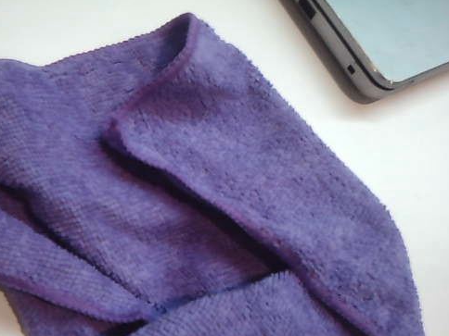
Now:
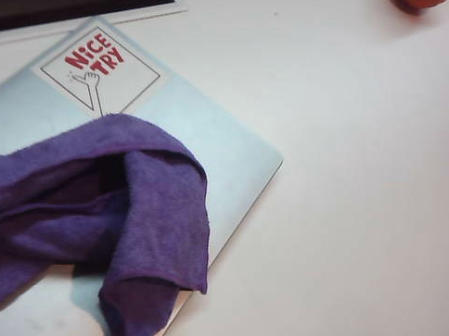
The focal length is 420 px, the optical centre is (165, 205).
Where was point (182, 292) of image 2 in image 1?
out of view
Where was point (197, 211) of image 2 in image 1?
out of view
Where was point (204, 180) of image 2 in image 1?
out of view
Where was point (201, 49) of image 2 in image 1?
out of view
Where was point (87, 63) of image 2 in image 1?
out of view
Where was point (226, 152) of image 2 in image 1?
out of view
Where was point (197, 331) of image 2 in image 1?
out of view
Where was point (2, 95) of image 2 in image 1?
out of view
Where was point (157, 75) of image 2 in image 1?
out of view
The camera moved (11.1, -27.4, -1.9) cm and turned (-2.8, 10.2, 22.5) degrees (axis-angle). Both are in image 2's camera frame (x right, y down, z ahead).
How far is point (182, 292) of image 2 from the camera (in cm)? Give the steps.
Match in image 1: out of view, so can't triangulate
Estimated depth: about 32.5 cm
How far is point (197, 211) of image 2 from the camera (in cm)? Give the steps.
Match in image 1: out of view, so can't triangulate
Estimated depth: about 30.4 cm
